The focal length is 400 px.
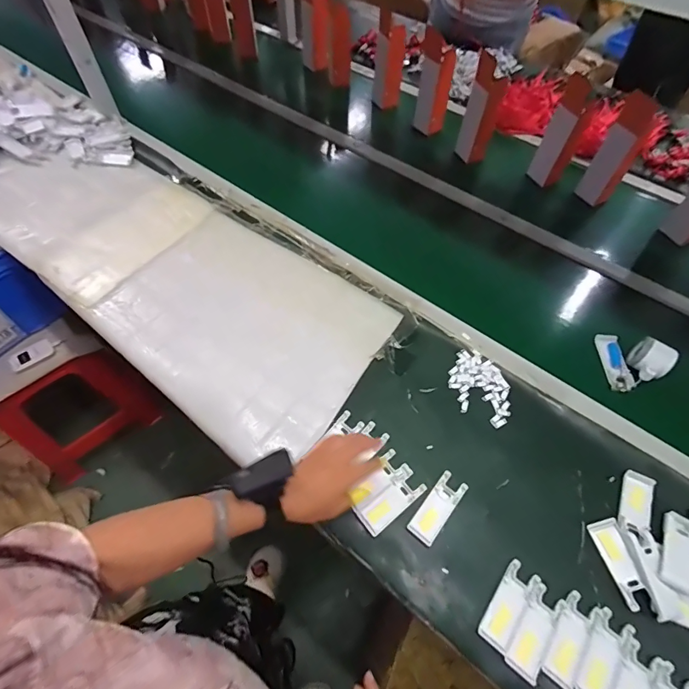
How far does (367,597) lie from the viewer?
113.9cm

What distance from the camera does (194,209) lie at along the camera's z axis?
904 mm

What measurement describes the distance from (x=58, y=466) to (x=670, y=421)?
162.6 cm

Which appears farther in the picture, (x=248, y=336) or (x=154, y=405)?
(x=154, y=405)

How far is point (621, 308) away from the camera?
113.3 cm

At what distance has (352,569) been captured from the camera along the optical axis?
1.184 metres

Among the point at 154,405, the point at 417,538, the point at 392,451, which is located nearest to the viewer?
the point at 417,538

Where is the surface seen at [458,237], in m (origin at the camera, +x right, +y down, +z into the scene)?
(0.354, -0.330, 1.254)

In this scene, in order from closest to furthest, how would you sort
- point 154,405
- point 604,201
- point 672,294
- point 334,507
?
point 334,507, point 672,294, point 604,201, point 154,405

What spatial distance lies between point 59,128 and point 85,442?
34.02 inches

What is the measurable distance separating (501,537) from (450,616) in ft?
0.417

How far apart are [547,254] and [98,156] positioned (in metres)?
1.235

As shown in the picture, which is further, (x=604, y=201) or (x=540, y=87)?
(x=540, y=87)

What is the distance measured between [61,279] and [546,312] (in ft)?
4.182

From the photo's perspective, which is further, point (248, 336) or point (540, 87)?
point (540, 87)

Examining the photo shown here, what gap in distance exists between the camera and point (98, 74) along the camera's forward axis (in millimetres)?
1047

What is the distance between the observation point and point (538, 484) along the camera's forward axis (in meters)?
0.615

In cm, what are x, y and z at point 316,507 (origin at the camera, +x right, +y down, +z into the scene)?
(-3.3, 19.2, 47.8)

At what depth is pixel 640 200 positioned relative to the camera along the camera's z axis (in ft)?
3.108

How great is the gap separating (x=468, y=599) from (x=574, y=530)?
188 mm

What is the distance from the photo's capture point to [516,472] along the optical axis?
62.4 cm

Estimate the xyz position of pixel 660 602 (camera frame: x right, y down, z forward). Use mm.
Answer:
(406, 331, 521)

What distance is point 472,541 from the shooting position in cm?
56.8
